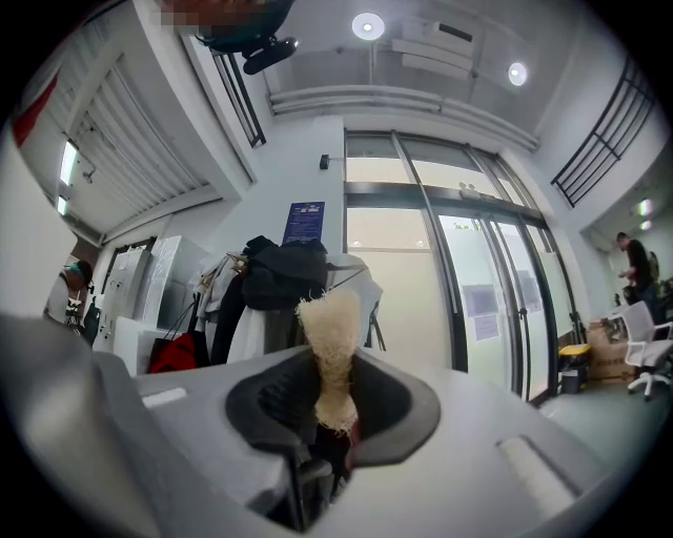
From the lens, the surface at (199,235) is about 1.32 m away.
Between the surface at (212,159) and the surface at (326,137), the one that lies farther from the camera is the surface at (326,137).
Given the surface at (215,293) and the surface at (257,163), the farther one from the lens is the surface at (257,163).
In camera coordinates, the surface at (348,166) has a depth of 2.10 m.
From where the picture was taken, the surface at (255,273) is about 0.55 m away.
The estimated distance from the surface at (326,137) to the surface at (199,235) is 2.06 m.
